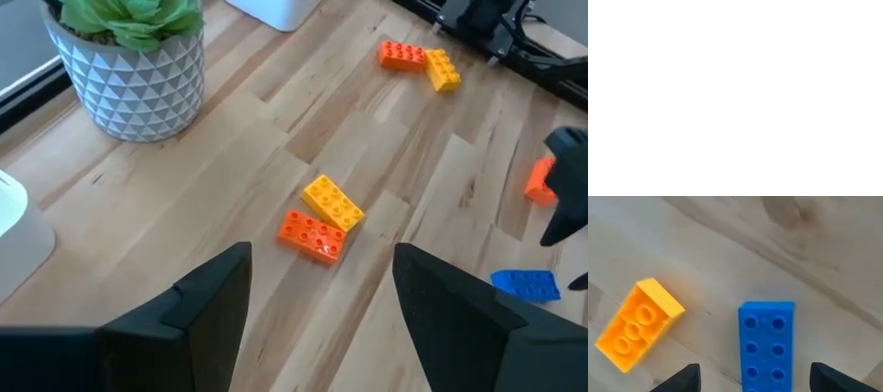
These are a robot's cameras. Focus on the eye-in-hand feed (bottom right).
1. Can I get the width of the yellow-orange brick at (639, 325) in centimeters? Reply in plain English.
I'd put it at 3.2 centimetres.
